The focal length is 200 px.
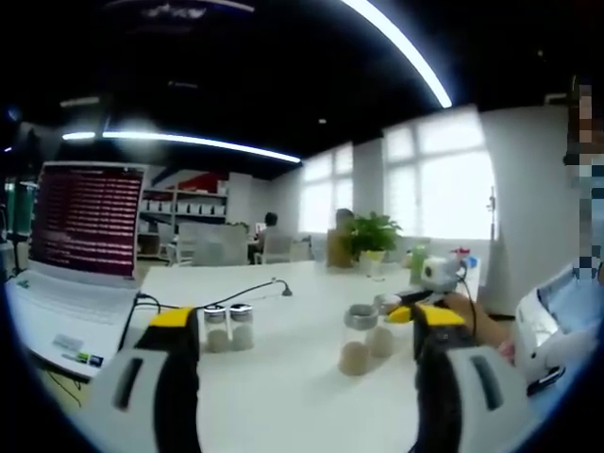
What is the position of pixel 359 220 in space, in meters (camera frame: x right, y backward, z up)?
(0.327, -1.214, 0.023)

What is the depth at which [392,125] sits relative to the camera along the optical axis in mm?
2709

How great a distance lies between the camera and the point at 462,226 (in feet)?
6.087

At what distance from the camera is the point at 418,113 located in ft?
7.553

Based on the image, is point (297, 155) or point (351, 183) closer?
point (351, 183)

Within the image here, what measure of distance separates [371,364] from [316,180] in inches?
162.45

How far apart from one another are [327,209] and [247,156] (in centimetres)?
274.5

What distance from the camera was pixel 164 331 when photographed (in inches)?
2.69

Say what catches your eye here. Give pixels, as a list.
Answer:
- open laptop (80,237)

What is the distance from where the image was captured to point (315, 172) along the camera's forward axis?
427.3cm

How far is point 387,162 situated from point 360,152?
2.023 ft

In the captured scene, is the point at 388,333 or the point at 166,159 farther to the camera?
the point at 166,159

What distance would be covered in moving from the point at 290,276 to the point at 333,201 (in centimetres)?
295.4

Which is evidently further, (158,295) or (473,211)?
(473,211)

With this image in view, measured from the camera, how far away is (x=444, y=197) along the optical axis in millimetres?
2086

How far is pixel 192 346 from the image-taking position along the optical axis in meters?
0.075

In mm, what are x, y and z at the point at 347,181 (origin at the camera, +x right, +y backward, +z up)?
(750, -3541, 782)

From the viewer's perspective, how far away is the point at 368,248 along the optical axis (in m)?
1.138
